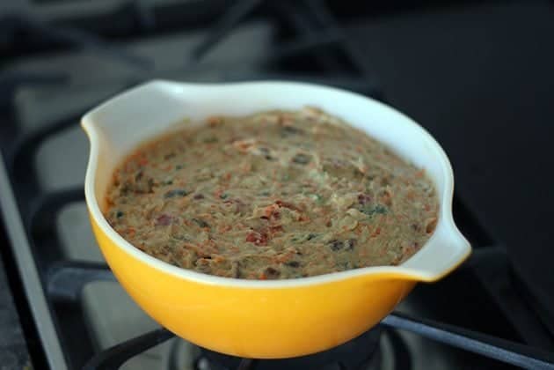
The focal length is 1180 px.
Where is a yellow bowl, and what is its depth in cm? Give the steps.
Position in the image: (261, 300)
Opposite edges: (87, 168), (441, 277)
Apparent size = √((441 - 87)² + (277 - 168)²) = 370 px
Physical size ≈ 20.9 cm
Distance from the camera = focal length × physical size / apparent size = 1180 × 20.9 / 370 = 66.7 cm
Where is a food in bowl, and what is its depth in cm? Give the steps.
Position in the image: (271, 196)
Opposite edges: (107, 194), (437, 202)
Apparent size = √((437 - 107)² + (202 - 194)²) = 330 px
Physical size ≈ 20.8 cm
Distance from the camera = focal length × physical size / apparent size = 1180 × 20.8 / 330 = 74.4 cm
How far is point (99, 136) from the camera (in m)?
0.764
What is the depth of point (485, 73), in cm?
102.9
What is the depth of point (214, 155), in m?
0.799
